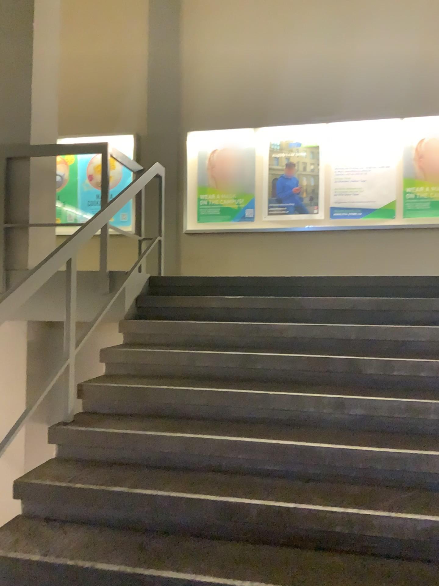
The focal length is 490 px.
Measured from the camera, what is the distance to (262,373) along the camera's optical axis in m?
2.75

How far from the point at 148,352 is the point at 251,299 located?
2.69 ft

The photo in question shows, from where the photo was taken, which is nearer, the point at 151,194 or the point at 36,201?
the point at 36,201

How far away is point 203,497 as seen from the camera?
1991mm

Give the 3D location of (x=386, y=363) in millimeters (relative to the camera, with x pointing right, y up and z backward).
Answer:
(933, -429, -2711)

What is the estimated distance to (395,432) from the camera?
7.45 ft

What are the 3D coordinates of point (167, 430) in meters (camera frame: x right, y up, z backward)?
(-0.26, -0.72, -2.45)

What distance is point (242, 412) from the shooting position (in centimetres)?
250

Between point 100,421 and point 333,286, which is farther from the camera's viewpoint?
point 333,286

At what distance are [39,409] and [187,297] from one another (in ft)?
4.37

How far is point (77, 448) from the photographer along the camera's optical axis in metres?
2.38

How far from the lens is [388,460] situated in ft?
7.05

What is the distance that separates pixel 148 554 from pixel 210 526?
0.94 feet

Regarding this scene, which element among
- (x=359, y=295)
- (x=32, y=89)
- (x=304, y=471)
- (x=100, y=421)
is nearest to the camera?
(x=304, y=471)

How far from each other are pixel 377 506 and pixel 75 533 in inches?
48.3

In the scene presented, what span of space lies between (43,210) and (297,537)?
2.87 meters

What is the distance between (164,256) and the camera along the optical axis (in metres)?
4.08

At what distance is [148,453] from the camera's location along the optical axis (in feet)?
7.60

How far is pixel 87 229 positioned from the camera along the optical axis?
2.77 metres

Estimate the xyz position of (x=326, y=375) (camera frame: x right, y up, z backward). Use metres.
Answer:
(0.60, -0.49, -2.68)

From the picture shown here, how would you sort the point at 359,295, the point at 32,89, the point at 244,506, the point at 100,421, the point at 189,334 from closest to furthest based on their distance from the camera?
the point at 244,506 < the point at 100,421 < the point at 189,334 < the point at 359,295 < the point at 32,89

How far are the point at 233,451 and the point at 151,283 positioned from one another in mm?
1957

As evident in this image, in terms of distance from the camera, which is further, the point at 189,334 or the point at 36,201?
the point at 36,201
